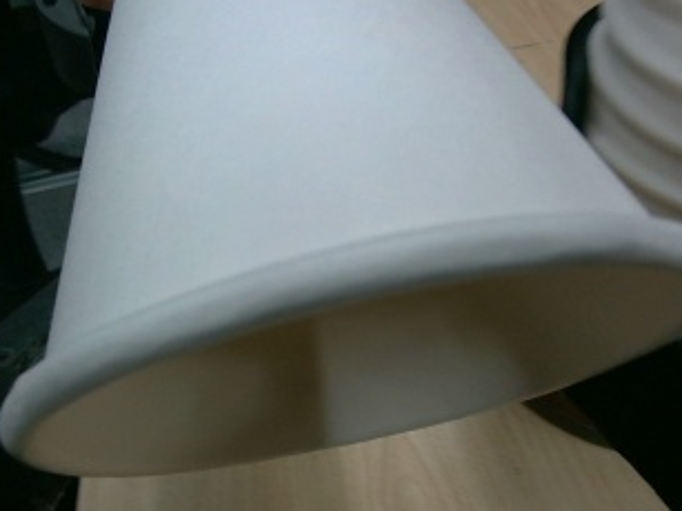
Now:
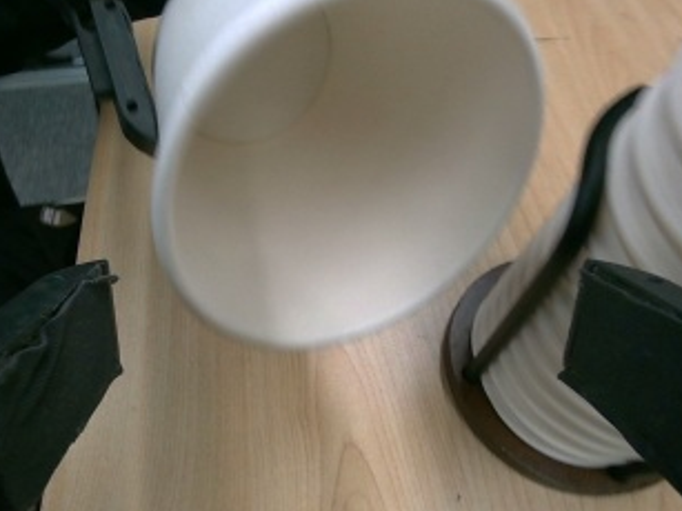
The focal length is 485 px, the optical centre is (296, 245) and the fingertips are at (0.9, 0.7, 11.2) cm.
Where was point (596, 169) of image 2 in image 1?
[578, 67]
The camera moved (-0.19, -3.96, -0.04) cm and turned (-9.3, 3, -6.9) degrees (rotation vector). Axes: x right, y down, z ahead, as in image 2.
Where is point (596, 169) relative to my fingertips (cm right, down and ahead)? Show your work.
In image 1: (578, 67)
Lens distortion: small
With the camera's turn undone = (578, 67) rotated by (9.3, -3, 6.9) degrees = (588, 15)
Parallax in y = 15 - 169 = -154 px
Pixels from centre = 15 - 245 = -230 px
Depth = (focal length * move down - pixels from centre * move ahead) / parallax = (485 * (-3.96) - (-230) * (-0.04)) / (-154) = (-1920.6 - 9.2) / (-154) = -1929.8 / (-154) = 12.5 cm
Right of the camera = (x - centre x) * depth / focal length = (596 - 296) * 12.5 / 485 = 7.7 cm
Down from the camera = (y - centre y) * depth / focal length = (169 - 245) * 12.5 / 485 = -2.0 cm
Offset = (right, down, depth) - fingertips = (7.7, -2.0, 12.5) - (0.9, 0.7, 11.2) = (6.8, -2.7, 1.3) cm
Between the fingers? no
